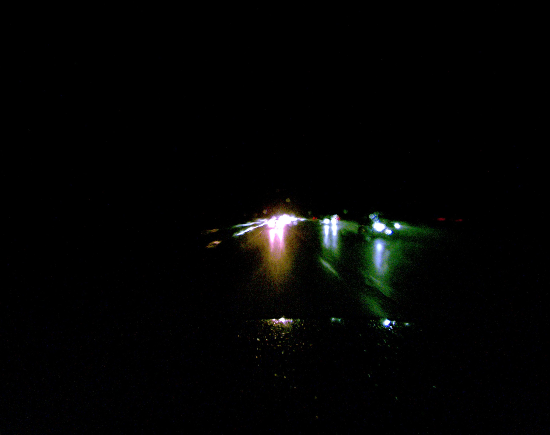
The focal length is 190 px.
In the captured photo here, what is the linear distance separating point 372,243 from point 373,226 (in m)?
4.81

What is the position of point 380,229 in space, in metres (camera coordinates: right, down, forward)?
(8.18, 0.79, 15.06)

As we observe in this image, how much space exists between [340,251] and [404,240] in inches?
234

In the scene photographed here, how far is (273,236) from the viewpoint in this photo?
17.3 meters

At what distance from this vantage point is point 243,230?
84.3ft

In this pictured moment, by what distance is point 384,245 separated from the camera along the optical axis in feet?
33.7

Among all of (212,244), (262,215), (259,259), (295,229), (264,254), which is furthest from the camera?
(262,215)

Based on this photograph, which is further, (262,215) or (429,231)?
(262,215)

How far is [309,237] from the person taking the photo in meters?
15.3

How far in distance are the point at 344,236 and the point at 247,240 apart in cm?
776

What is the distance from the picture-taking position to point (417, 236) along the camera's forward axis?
13.9 meters

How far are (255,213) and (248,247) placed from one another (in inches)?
2430

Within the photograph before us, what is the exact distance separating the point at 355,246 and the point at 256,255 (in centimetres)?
538

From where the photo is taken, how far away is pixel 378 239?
41.8 ft

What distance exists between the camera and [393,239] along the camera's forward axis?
12.7 metres

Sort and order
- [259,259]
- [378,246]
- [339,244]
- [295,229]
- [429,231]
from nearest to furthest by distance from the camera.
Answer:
1. [259,259]
2. [378,246]
3. [339,244]
4. [429,231]
5. [295,229]

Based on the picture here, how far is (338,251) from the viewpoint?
9.03 meters

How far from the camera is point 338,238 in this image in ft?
46.2

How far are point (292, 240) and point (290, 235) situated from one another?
11.2 feet

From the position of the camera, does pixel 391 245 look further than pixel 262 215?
No

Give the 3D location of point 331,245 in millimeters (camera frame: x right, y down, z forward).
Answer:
(3217, 1457, 11131)

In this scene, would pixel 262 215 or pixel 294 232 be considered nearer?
pixel 294 232

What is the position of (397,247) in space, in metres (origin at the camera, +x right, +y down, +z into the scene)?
(6.04, 1.39, 9.64)
